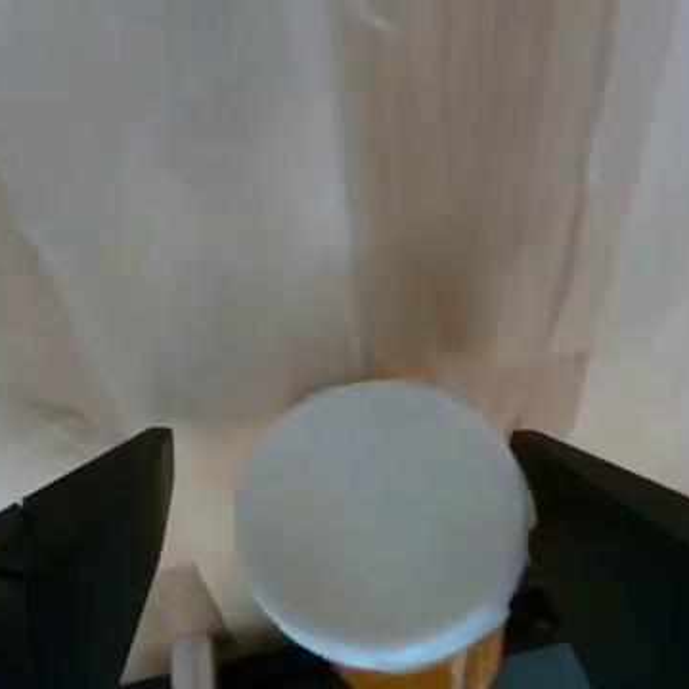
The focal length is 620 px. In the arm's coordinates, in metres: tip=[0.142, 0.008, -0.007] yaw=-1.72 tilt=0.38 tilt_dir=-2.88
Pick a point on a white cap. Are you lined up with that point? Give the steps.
White cap: at (383, 502)
Where the gripper would land: (345, 454)
Error right in the picture ≈ 0.000 m
Error up in the picture ≈ 0.013 m, after correcting for the viewing angle (in raw pixels, the point is below the landing spot)
Picture right, in the arm's axes = (cos(yaw), sin(yaw)) = (cos(-1.72), sin(-1.72)) = (-0.149, -0.989)
Picture up, in the arm's axes = (-sin(yaw), cos(yaw)) = (0.989, -0.149)
Move = error right * picture right + error up * picture up = 0.000 * (-0.149, -0.989) + 0.013 * (0.989, -0.149) = (0.013, -0.002) m
Goal = tip + move = (0.142, 0.008) + (0.013, -0.002) = (0.155, 0.006) m
Distance to move = sqrt(0.013^2 + (-0.002)^2) = 0.013 m
Lined up (within 0.02 m)? 0.013 < 0.02, so yes
